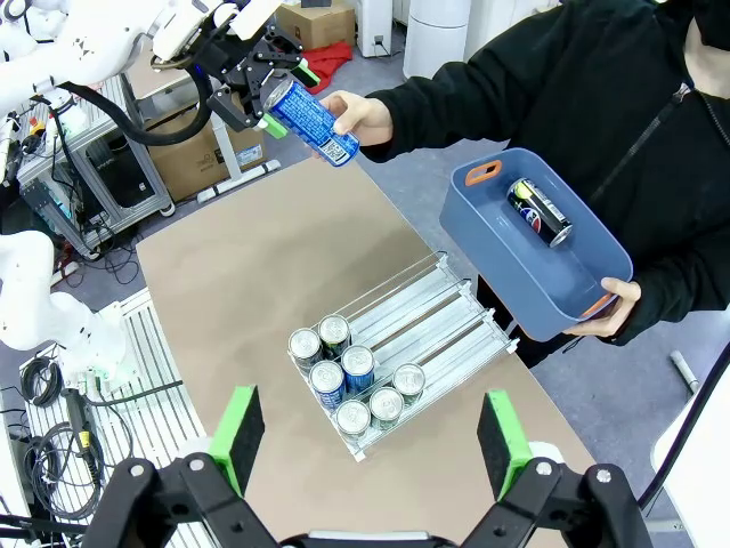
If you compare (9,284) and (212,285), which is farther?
(212,285)

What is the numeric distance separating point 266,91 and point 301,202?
512 mm

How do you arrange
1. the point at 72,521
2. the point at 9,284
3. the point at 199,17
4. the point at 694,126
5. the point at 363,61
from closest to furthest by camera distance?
the point at 199,17
the point at 694,126
the point at 9,284
the point at 72,521
the point at 363,61

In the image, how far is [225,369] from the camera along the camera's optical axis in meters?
0.766

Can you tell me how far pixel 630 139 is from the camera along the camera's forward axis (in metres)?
0.509

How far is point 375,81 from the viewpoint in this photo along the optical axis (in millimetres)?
2536

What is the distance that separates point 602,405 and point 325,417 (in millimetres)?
1495

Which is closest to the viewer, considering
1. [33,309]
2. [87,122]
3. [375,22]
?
[33,309]

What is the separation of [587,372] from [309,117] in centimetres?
174.8

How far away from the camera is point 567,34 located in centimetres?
53.7

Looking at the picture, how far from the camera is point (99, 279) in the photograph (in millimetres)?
1867

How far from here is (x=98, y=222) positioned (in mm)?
1753

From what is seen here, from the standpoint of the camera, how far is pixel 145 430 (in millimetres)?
827

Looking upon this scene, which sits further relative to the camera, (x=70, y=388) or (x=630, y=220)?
(x=70, y=388)

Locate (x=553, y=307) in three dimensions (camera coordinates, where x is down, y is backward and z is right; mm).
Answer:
(30, -491, 247)

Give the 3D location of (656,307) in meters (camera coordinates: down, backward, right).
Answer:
(0.035, -0.504, 0.442)

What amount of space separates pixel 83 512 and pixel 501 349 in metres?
1.025

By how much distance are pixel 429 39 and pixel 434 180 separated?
0.882 metres

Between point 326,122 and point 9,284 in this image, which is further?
point 9,284

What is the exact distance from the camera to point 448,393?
0.739 meters

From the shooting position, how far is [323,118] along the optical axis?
487 millimetres

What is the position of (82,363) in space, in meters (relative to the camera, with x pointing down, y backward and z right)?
(0.187, -0.795, -0.658)

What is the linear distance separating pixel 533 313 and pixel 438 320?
0.282m
